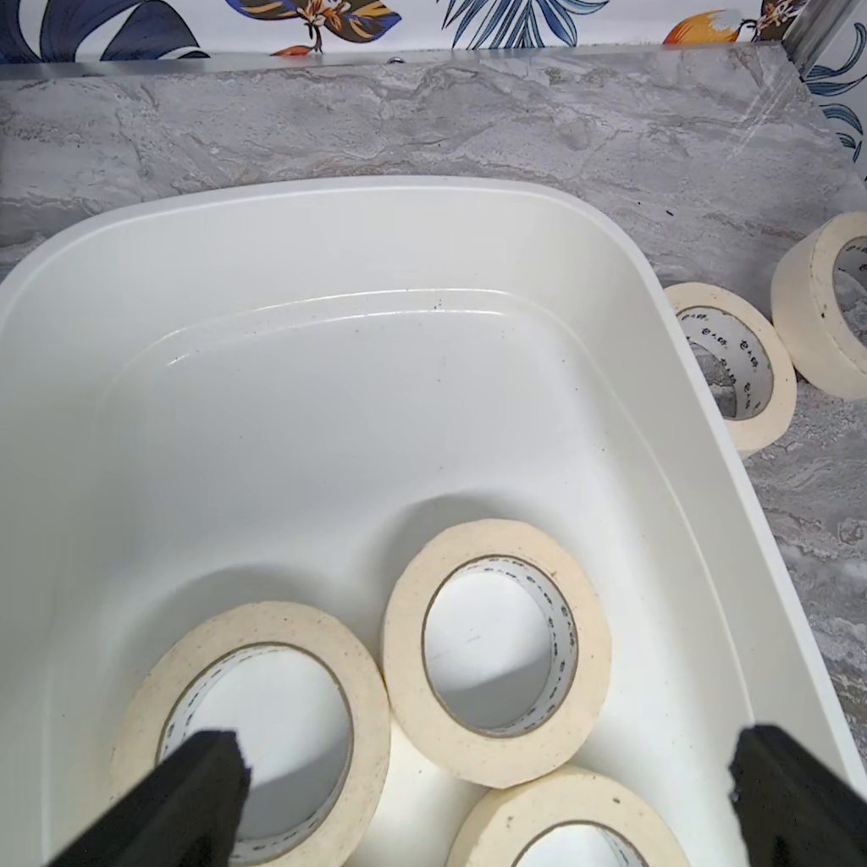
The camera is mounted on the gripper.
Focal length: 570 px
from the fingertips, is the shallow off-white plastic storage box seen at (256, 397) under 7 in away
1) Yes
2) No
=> 2
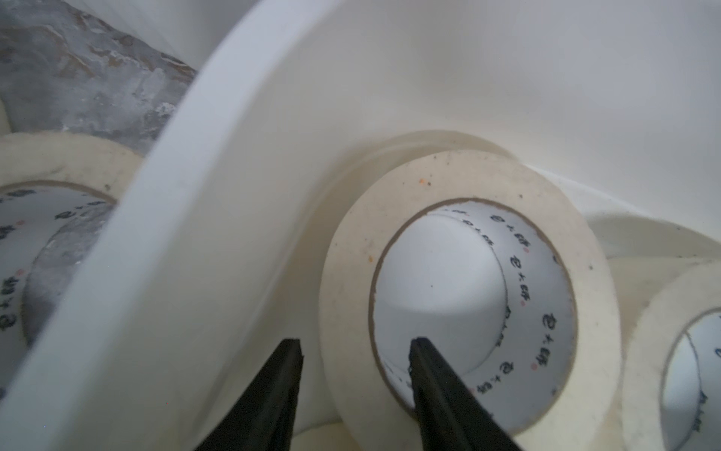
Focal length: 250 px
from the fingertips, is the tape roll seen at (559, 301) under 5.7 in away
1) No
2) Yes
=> 2
